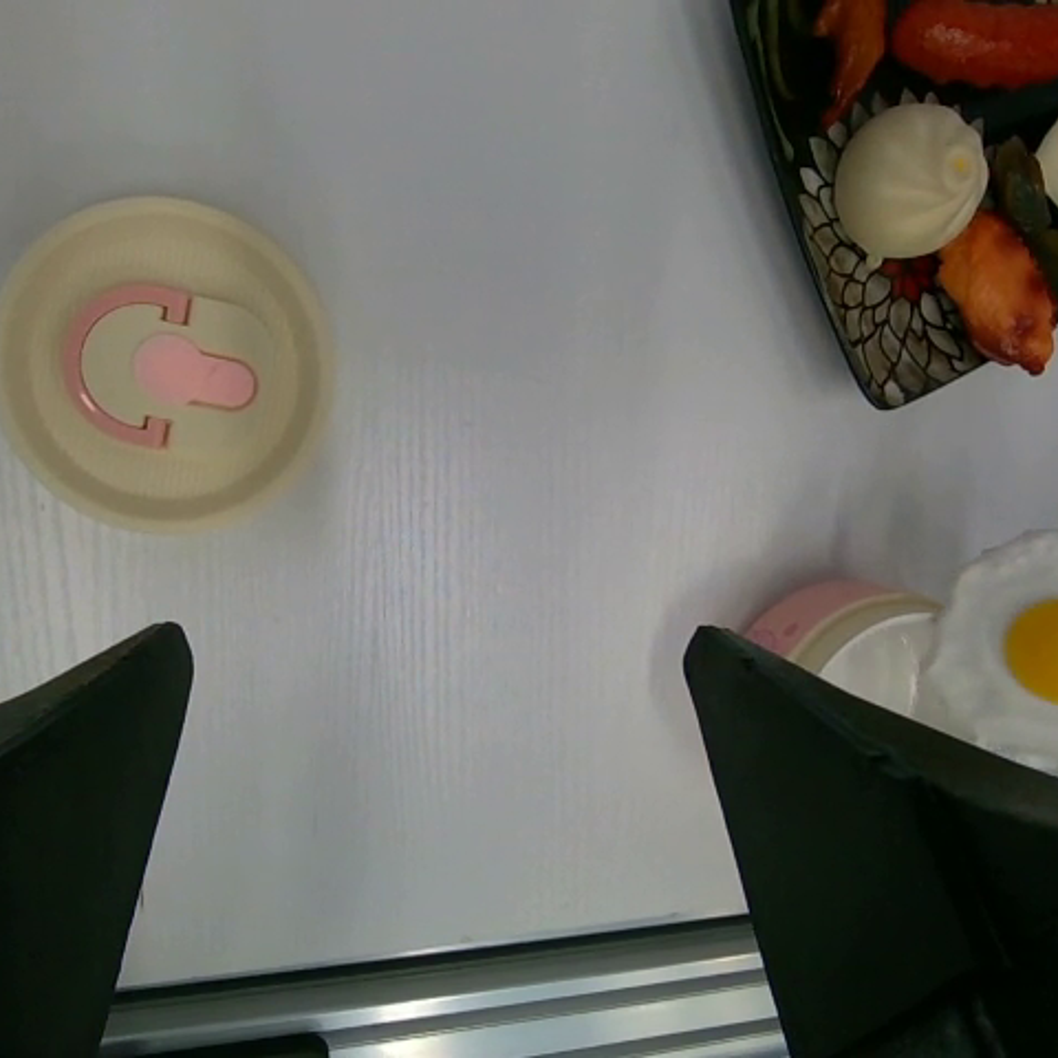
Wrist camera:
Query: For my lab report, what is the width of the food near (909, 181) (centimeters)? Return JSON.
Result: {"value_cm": 5.5}
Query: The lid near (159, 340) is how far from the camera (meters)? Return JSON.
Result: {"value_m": 0.293}
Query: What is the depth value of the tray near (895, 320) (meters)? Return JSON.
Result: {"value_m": 0.366}
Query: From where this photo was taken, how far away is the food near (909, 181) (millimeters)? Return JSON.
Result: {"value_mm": 327}
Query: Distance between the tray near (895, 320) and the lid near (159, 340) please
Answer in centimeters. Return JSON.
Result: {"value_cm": 30.0}
